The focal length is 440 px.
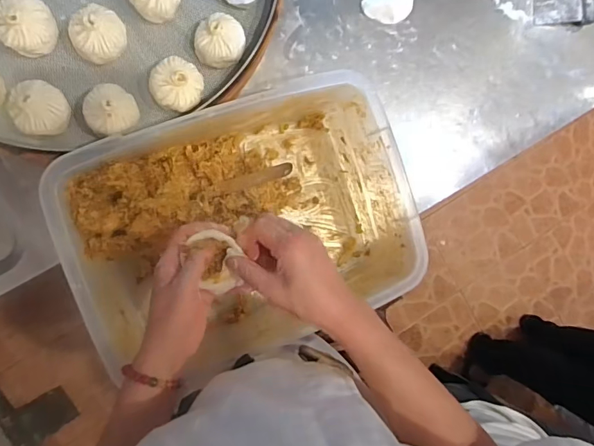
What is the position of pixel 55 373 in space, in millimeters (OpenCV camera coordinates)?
(-739, 461, 1300)

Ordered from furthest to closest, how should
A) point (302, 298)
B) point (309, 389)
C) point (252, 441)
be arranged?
point (302, 298) → point (309, 389) → point (252, 441)

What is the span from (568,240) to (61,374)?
1.85m

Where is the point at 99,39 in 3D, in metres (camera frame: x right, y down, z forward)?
(-0.221, -0.205, 0.483)

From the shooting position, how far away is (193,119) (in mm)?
491

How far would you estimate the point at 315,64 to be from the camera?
656 mm

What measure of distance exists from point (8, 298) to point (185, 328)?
114.5 cm

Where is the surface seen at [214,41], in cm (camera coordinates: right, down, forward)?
(-9.7, -21.2, 51.2)

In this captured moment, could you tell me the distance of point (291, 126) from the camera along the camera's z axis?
0.65m

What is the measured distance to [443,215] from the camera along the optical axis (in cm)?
164.6

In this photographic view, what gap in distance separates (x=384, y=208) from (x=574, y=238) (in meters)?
1.49

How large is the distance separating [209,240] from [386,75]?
41.0 cm

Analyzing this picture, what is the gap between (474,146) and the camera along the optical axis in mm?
732

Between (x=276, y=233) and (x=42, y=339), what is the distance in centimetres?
120.9

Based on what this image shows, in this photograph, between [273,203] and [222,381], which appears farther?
[273,203]

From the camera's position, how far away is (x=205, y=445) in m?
0.31

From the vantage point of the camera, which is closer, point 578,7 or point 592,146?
point 578,7

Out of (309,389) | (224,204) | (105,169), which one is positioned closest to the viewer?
(309,389)

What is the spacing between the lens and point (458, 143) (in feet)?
2.38

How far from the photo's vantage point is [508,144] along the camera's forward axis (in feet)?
2.43

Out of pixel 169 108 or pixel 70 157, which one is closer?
pixel 70 157

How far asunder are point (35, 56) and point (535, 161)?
5.472 feet

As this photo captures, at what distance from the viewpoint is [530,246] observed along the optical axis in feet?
5.52
